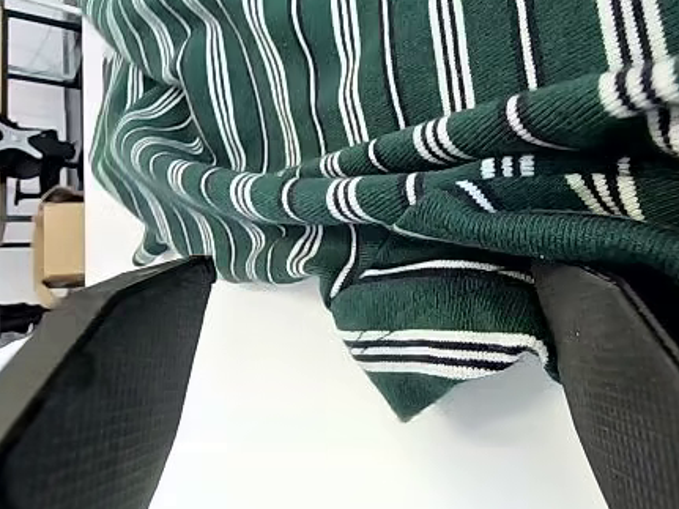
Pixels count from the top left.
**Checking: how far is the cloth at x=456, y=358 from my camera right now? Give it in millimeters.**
96 mm

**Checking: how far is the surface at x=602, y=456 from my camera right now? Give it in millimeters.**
72 mm

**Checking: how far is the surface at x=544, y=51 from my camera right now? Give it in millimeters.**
90 mm

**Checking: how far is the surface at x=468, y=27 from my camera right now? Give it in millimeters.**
103 mm

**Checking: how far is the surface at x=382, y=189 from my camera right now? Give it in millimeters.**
104 mm

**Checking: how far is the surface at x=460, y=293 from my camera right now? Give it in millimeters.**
94 mm

